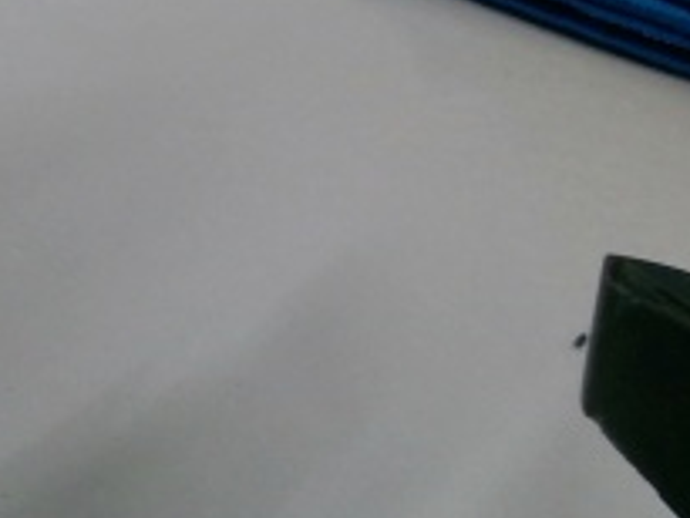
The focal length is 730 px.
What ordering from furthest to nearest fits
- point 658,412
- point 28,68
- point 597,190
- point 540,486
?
1. point 597,190
2. point 28,68
3. point 540,486
4. point 658,412

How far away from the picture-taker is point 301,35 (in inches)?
8.08

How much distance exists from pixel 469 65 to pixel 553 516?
124mm

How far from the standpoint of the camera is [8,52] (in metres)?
0.17

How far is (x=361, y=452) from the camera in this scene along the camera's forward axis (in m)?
0.14

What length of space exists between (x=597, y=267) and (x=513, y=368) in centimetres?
3.8

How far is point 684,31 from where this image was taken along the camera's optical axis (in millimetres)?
226

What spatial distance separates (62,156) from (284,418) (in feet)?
0.26

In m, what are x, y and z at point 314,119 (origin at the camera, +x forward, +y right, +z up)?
(0.188, -0.008, 0.036)

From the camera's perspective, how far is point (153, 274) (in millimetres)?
151

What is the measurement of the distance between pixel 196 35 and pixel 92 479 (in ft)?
0.40

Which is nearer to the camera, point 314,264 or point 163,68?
point 314,264

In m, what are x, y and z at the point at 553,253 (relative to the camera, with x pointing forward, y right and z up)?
(0.184, 0.047, 0.001)

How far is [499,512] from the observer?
0.14 m

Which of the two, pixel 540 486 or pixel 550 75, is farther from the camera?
pixel 550 75

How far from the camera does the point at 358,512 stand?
0.447 ft

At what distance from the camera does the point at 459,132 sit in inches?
7.83

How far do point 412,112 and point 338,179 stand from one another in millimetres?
33

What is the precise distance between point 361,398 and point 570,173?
0.09m

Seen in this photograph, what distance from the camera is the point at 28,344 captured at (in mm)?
135

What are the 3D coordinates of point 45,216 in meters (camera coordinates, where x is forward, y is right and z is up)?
(0.152, -0.066, 0.009)

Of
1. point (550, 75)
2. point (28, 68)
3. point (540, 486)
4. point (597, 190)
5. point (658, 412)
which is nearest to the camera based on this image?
point (658, 412)

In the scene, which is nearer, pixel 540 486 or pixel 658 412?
pixel 658 412
